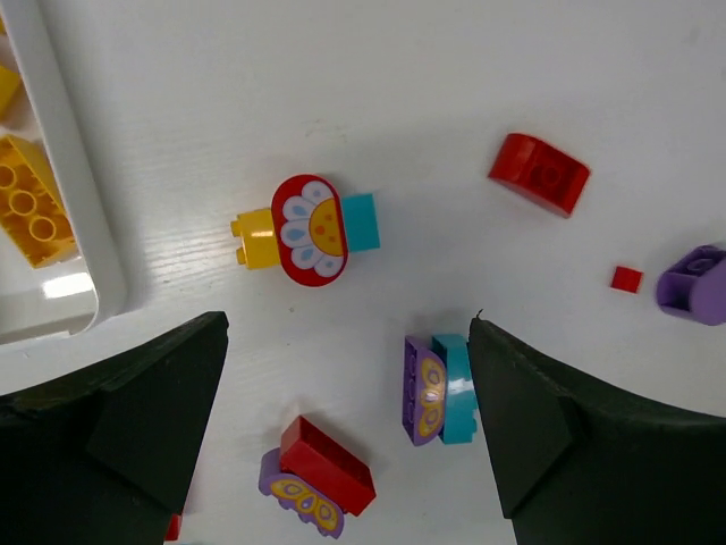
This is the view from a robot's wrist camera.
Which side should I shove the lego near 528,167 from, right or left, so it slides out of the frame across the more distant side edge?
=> Right.
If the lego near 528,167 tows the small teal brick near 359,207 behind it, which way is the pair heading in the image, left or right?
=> Right.
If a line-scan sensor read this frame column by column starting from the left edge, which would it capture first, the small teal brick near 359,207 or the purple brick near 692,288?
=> The small teal brick.
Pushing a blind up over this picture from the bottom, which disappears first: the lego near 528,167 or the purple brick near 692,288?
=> The purple brick.
